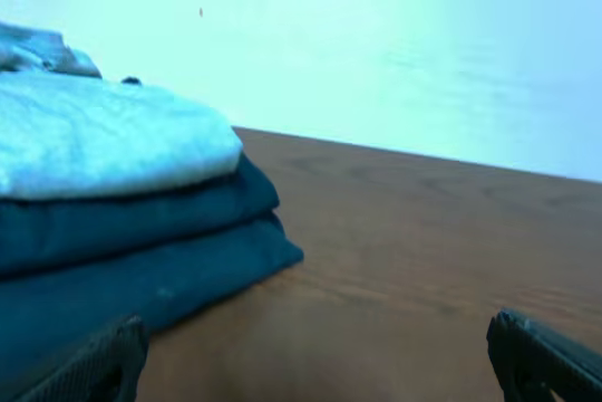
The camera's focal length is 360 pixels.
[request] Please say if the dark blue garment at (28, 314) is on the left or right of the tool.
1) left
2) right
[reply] 1) left
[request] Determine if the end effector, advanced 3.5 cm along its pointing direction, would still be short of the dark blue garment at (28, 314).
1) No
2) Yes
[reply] 2) Yes
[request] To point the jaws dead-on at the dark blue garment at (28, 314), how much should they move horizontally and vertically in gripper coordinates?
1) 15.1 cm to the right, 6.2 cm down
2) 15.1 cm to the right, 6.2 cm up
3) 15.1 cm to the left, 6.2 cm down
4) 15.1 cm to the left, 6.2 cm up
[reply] 3) 15.1 cm to the left, 6.2 cm down
